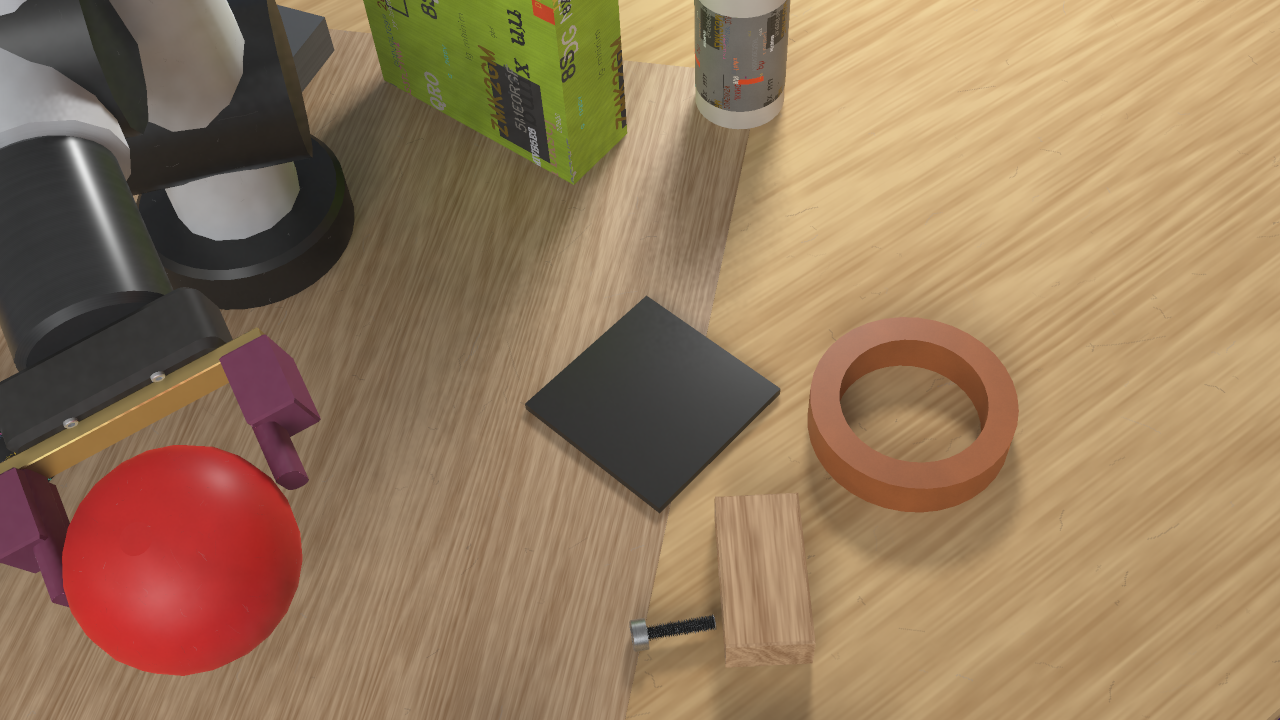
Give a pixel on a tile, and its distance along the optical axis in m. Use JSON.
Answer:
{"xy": [652, 402], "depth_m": 0.728}

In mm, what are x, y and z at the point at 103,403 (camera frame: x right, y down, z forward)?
(-188, 15, 476)

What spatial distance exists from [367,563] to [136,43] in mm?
270

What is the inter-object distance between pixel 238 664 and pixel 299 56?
403 mm

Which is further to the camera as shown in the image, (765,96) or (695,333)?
(765,96)

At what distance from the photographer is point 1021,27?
894mm

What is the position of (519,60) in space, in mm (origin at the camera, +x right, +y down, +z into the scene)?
(-68, -170, 771)

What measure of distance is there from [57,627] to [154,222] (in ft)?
0.78

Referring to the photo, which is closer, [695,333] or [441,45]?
[695,333]

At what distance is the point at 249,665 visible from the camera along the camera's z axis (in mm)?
656

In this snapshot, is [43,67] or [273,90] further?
[273,90]

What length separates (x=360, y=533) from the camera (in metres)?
0.69

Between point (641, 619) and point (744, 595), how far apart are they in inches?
1.99

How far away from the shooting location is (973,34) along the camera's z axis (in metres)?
0.89

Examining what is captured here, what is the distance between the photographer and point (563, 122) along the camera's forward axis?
0.79 m

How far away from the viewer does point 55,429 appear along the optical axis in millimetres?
475

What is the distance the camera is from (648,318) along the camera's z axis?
29.94 inches

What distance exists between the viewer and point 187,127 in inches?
26.91
